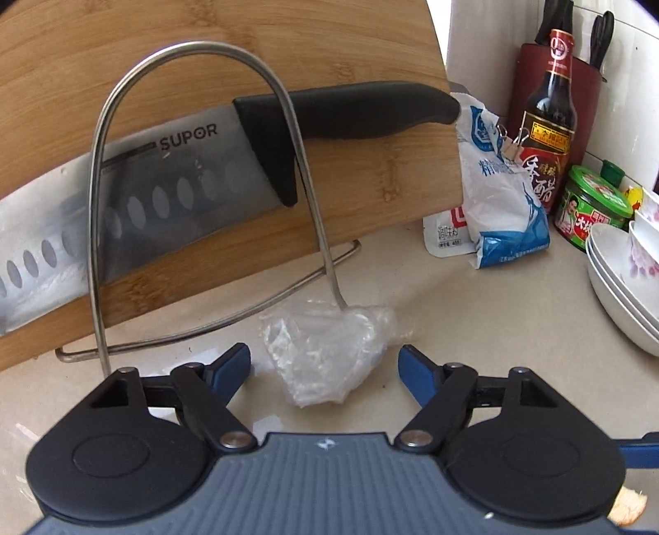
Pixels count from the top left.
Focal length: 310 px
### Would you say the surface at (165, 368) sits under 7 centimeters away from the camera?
No

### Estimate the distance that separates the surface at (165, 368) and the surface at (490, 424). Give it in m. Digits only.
0.157

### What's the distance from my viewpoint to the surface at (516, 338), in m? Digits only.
0.177

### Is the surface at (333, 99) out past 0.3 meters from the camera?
No

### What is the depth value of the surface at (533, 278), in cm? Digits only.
22.7

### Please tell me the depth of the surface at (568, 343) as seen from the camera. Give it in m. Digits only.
0.171

